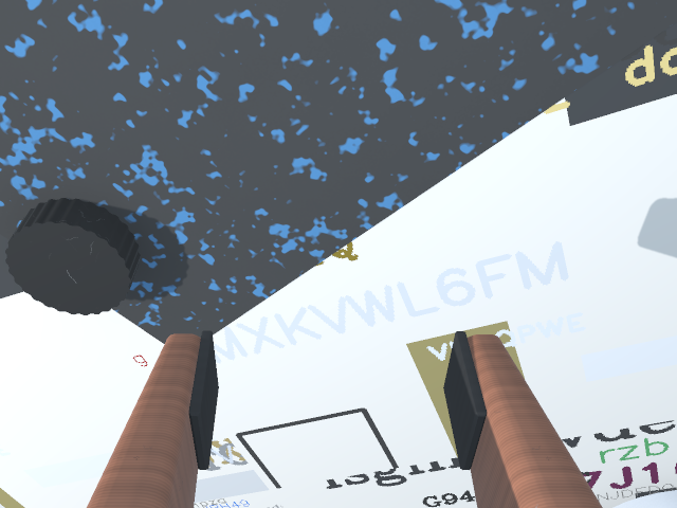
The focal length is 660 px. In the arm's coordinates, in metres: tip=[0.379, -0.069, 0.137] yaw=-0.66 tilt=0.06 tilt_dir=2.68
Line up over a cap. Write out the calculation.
Cap: at (73, 256)
Where the gripper would land: (339, 145)
Gap right in the picture ≈ -0.087 m
Gap up in the picture ≈ -0.038 m
Picture right, in the arm's axes = (cos(yaw), sin(yaw)) = (cos(-0.66), sin(-0.66)) = (0.790, -0.613)
Picture up, in the arm's axes = (-sin(yaw), cos(yaw)) = (0.613, 0.790)
Move = gap right × picture right + gap up × picture up = -0.087 × (0.790, -0.613) + (-0.038) × (0.613, 0.790) = (-0.092, 0.023) m
New position = tip + move = (0.379, -0.069) + (-0.092, 0.023) = (0.287, -0.046) m
Length of the move = √((-0.092)² + 0.023²) = 0.095 m
Already lined up (within 0.02 m)? 0.095 ≥ 0.02, so no
